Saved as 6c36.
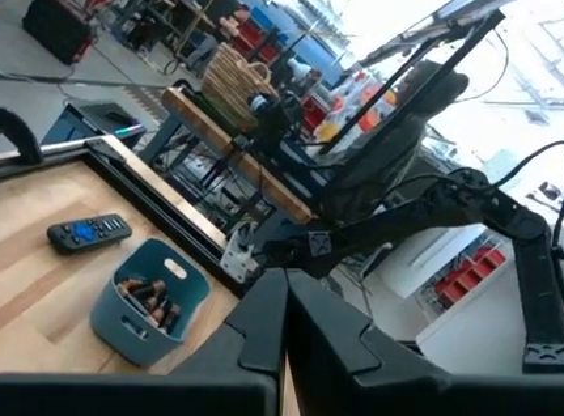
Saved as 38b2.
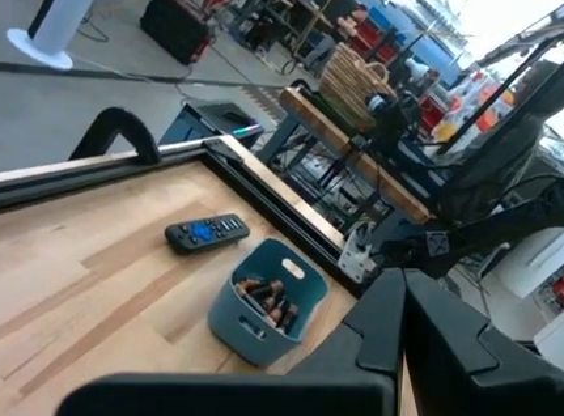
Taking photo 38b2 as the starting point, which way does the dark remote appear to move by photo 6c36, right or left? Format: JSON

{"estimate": "left"}

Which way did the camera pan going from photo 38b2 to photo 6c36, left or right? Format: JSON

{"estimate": "right"}

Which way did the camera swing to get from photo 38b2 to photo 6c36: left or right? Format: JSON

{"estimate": "right"}

